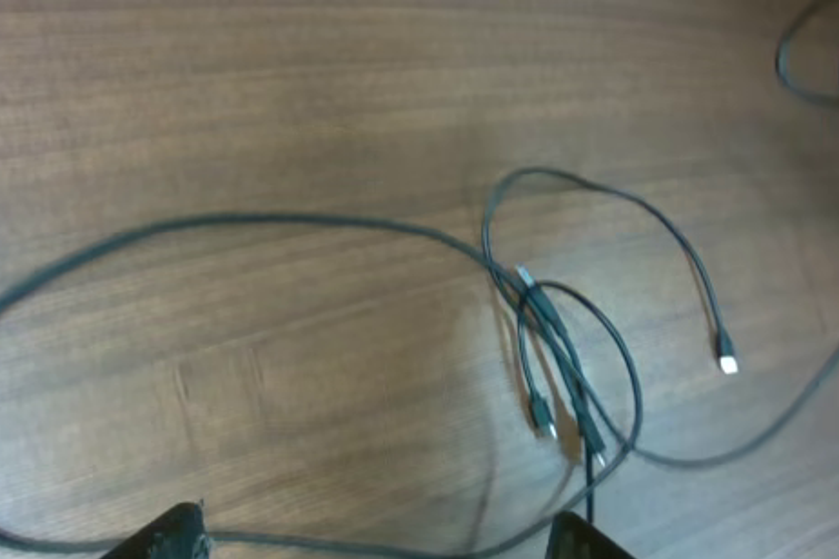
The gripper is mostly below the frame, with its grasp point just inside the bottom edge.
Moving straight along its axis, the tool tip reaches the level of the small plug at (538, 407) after 0.218 m.
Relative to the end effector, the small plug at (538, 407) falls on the right.
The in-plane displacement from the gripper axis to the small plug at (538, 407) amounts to 0.090 m to the right and 0.120 m down.
